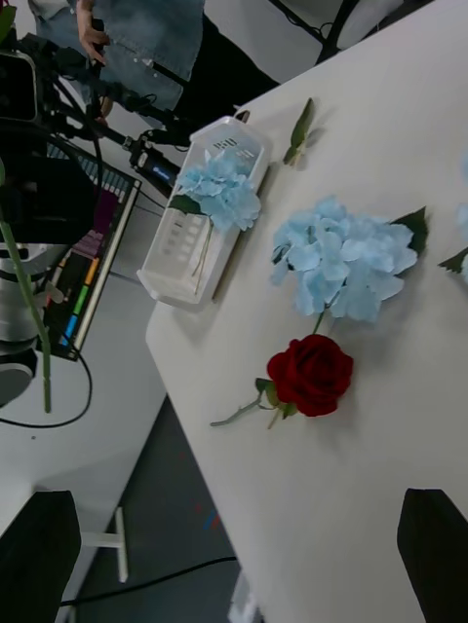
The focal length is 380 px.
### Which is more close to camera, the spot at pixel (291, 238) or the spot at pixel (126, 492)?
(A) the spot at pixel (291, 238)
(B) the spot at pixel (126, 492)
A

### Does the spot at pixel (168, 117) appear closer to the camera than the spot at pixel (269, 369) in this picture?
(A) No
(B) Yes
A

### I need to know if the spot at pixel (98, 471) is closer than 20 feet to the camera.
(A) No
(B) Yes
B

### Estimate the camera's range to the spot at pixel (154, 602).
(A) 4 feet
(B) 7 feet
B

